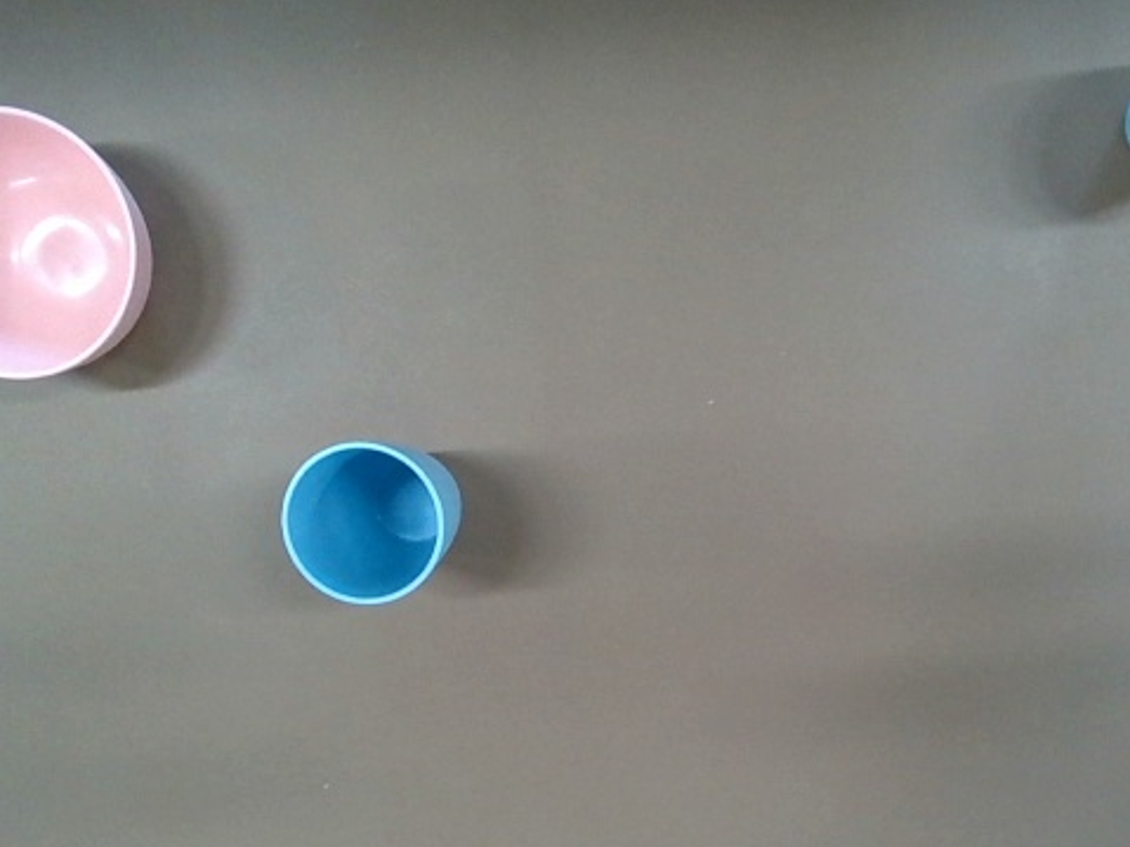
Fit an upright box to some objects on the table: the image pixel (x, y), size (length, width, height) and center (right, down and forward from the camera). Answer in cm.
1. tall light blue cup: [366, 522]; [8.3, 7.6, 10.3]; [-9.1, 4.9, 49.9] cm

